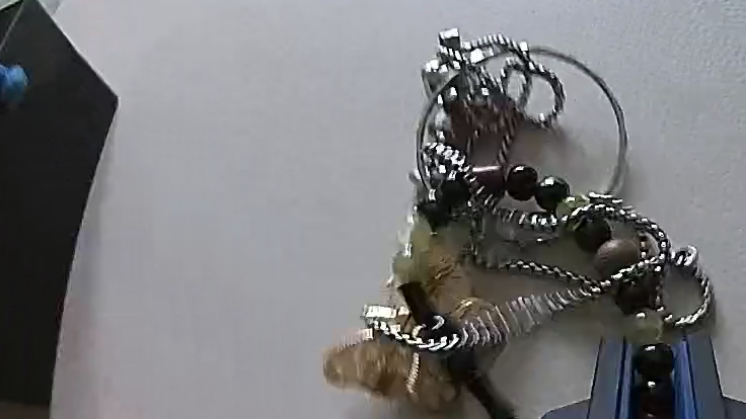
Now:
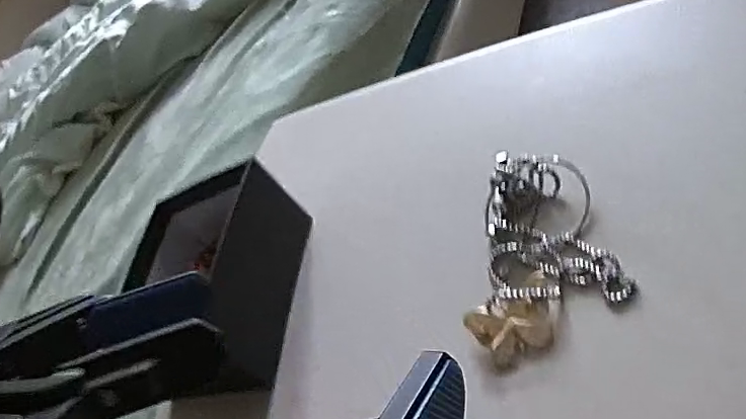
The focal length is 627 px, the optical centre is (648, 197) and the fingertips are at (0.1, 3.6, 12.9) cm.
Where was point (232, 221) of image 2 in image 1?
out of view
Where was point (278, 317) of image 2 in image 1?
[53, 273]
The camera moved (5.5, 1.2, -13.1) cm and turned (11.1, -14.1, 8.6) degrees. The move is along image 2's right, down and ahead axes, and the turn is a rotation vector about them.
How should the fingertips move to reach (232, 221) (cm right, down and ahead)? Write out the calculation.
Same point in image 1: out of view, so can't triangulate
Depth by eye ≈ 27.0 cm
Right of the camera ≈ -21.4 cm
Down from the camera ≈ 1.2 cm
From the fingertips = (right, down, depth) - fingertips = (-21.4, 1.2, 27.0) - (0.1, 3.6, 12.9) = (-21.5, -2.4, 14.1) cm
Between the fingers? no
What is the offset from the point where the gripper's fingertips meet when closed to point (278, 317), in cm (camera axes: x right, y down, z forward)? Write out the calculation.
Same point in image 1: (53, 273)
Lens distortion: too large to triangulate
Depth by eye ≈ 28.6 cm
Right of the camera ≈ -19.6 cm
Down from the camera ≈ 6.3 cm
From the fingertips = (right, down, depth) - fingertips = (-19.6, 6.3, 28.6) - (0.1, 3.6, 12.9) = (-19.7, 2.7, 15.7) cm
Between the fingers? no
